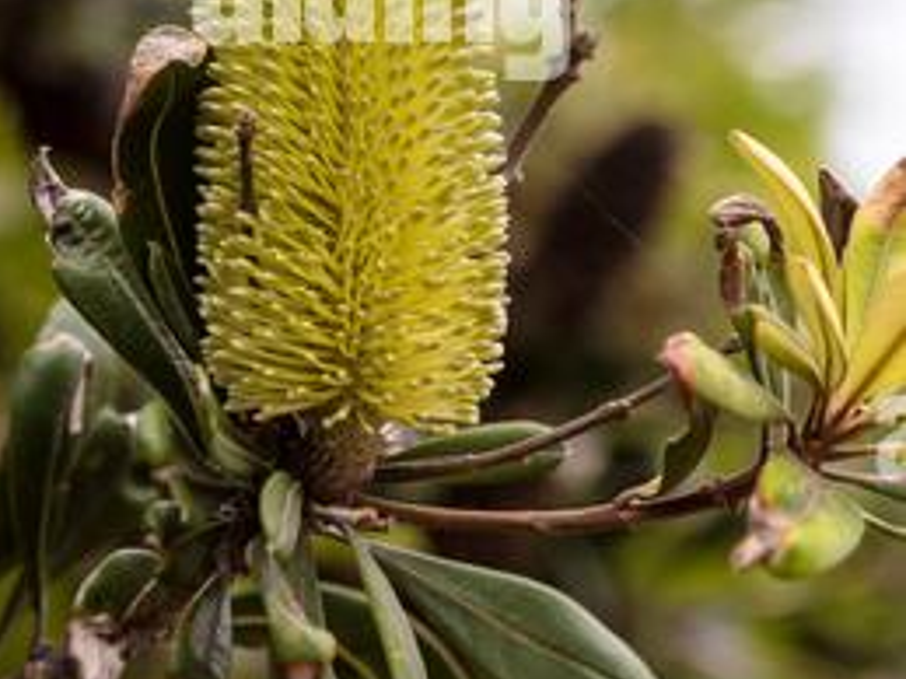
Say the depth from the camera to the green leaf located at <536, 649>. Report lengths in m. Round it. 0.65 m
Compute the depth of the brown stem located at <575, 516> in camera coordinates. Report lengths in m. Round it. 0.63 m
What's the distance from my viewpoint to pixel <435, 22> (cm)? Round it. 64 cm
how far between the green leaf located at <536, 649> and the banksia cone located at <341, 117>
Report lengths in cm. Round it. 11 cm
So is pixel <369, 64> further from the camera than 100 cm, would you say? nope
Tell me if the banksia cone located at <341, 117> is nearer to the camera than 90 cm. yep
